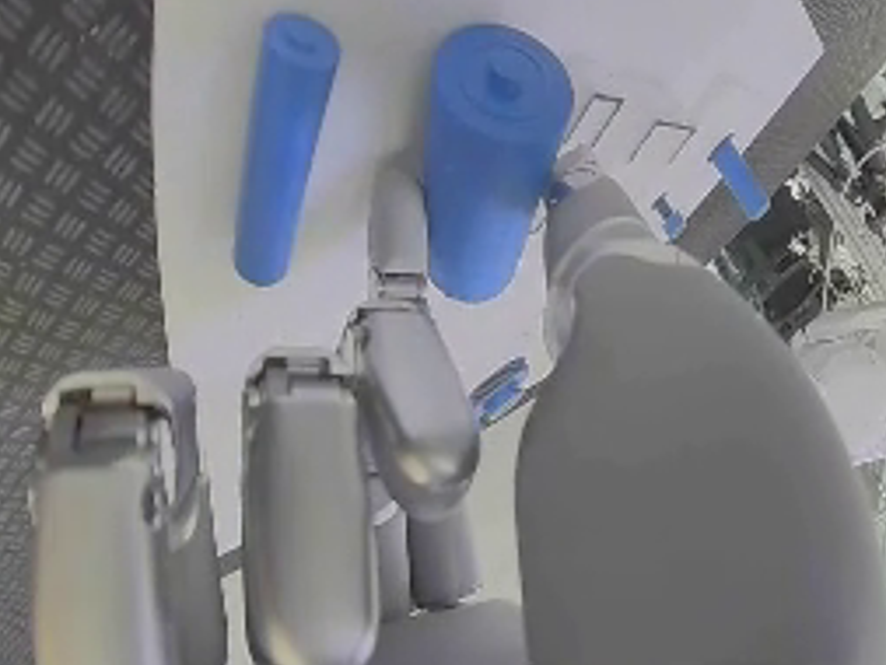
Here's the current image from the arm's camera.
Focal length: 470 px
What distance is the thin rod at pixel [278, 141] from the camera at? I need it in centimeters. Round it.
8 centimeters.
In the real world, how long is the thin rod at pixel [278, 141]? I need it in centimeters. Round it.
5 centimeters.
